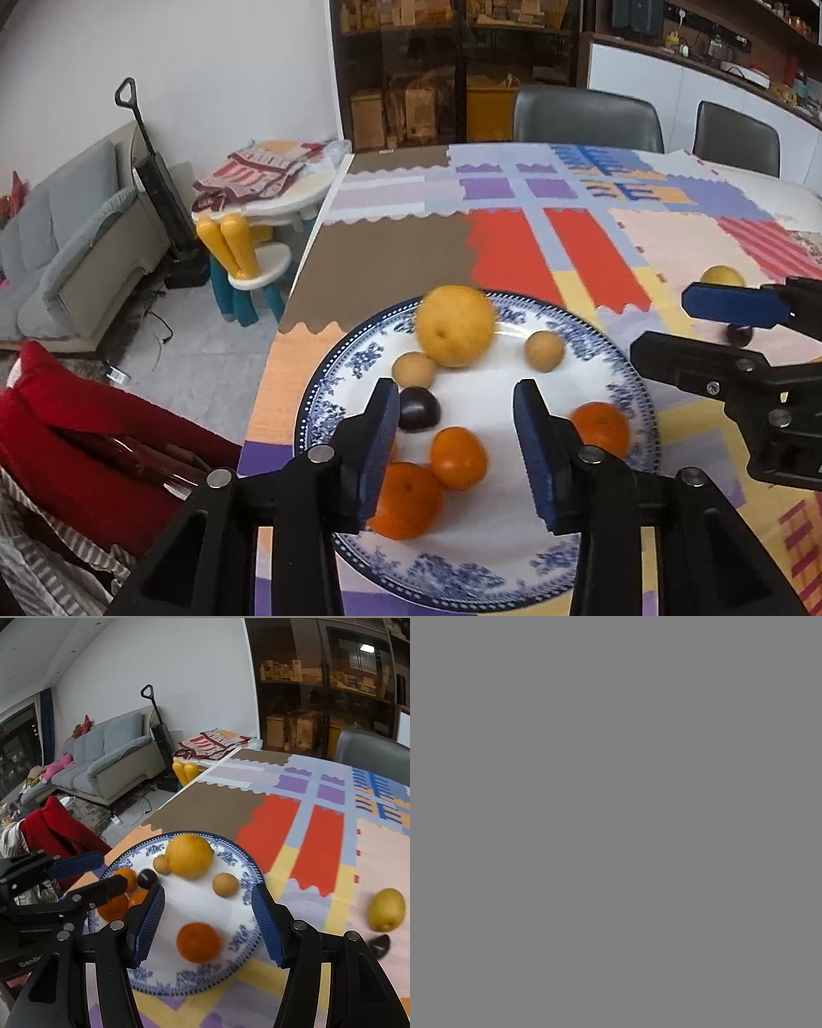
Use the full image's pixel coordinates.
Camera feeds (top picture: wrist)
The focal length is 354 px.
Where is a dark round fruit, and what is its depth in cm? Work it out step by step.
Position in the image: (418, 409)
Endpoints: (420, 386), (420, 432)
Apparent span = 432 - 386 = 46 px
Actual span ≈ 2.5 cm
Distance from the camera = focal length × actual span / apparent span = 354 × 2.5 / 46 = 19.2 cm
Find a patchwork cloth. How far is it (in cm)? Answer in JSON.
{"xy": [518, 248], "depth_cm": 33.6}
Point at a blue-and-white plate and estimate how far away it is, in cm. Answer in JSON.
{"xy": [537, 540], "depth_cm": 14.3}
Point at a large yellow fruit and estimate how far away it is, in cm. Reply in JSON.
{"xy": [456, 326], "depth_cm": 19.1}
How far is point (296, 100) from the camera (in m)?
1.214
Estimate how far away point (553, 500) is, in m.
0.065
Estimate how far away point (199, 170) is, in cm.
131.7
